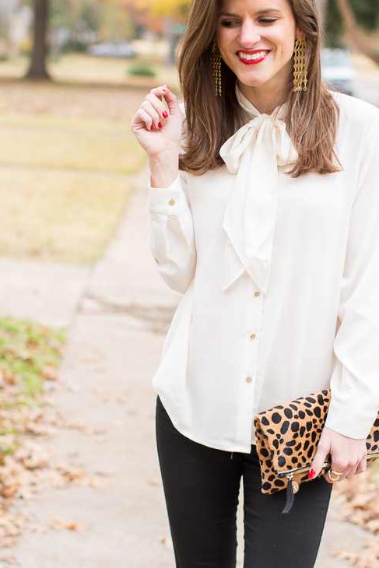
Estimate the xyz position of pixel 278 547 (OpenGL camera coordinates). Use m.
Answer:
(0.20, -0.59, -2.35)

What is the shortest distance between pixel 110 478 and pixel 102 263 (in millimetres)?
4360

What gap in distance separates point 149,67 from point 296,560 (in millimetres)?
51356

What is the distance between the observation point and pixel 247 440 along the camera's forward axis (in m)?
2.34

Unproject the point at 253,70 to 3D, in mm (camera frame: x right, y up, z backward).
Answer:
(142, 472, -2351)

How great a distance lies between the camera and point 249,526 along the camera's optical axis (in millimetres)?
2399

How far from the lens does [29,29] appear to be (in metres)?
78.2

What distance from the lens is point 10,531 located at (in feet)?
14.3

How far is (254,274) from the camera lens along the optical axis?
7.66ft

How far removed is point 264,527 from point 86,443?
10.3 ft

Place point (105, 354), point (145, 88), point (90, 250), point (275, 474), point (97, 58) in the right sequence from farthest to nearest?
1. point (97, 58)
2. point (145, 88)
3. point (90, 250)
4. point (105, 354)
5. point (275, 474)

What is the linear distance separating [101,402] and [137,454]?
751 millimetres

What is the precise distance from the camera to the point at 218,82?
2488 millimetres

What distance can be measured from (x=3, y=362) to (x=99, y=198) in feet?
21.2

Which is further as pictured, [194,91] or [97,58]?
[97,58]

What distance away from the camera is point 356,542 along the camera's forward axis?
4.53m

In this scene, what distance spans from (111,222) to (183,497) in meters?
8.77

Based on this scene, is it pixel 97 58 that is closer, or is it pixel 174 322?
pixel 174 322

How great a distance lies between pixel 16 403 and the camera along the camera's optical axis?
5759mm

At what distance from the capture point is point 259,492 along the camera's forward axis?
2375 mm

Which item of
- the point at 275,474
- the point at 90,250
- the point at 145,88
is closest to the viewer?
the point at 275,474

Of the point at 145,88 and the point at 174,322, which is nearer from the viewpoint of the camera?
the point at 174,322

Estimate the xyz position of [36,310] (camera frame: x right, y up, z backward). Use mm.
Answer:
(-1070, -191, -7509)
